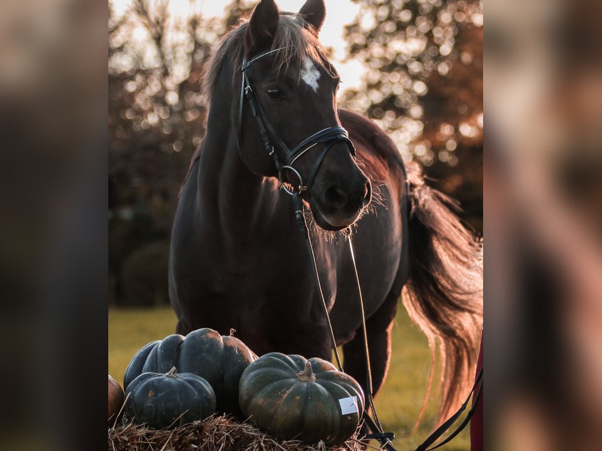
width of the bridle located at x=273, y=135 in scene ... 0.8 feet
